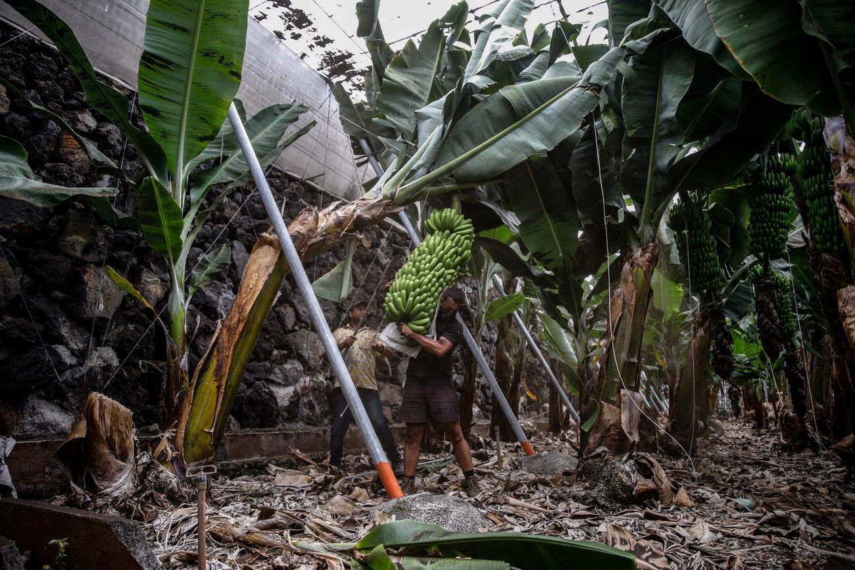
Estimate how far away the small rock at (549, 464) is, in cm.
355.5
